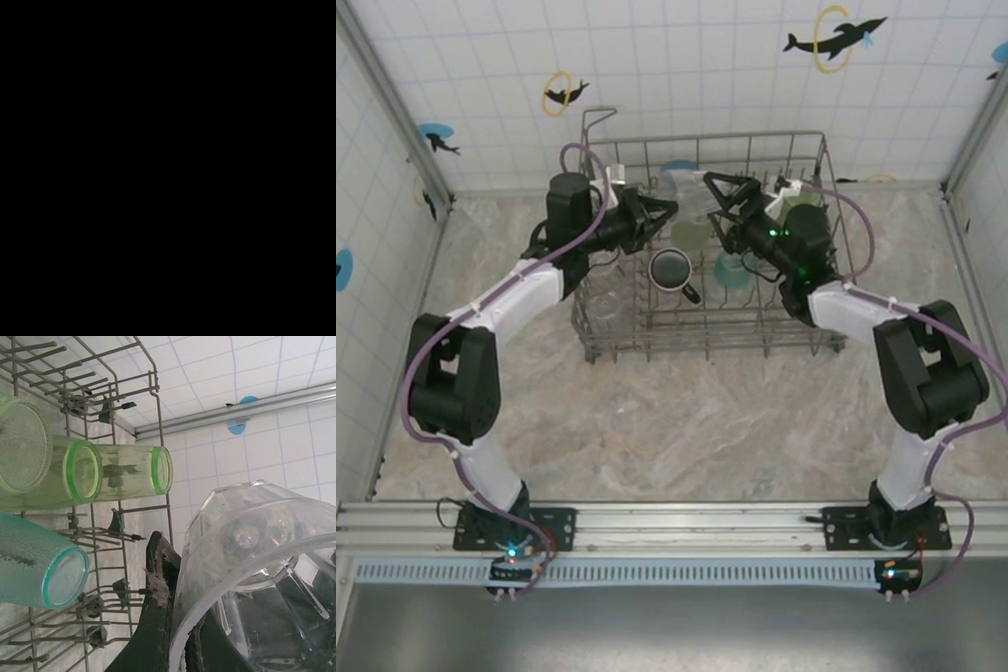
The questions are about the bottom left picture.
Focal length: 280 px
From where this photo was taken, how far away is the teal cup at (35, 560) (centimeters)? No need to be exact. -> 22 centimeters.
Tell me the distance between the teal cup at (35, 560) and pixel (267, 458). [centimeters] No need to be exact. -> 63 centimeters.
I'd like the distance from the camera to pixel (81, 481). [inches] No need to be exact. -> 11 inches.
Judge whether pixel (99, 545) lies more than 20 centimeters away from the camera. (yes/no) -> Yes.
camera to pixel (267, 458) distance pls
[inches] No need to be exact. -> 28 inches.
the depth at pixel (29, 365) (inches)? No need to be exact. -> 15 inches.
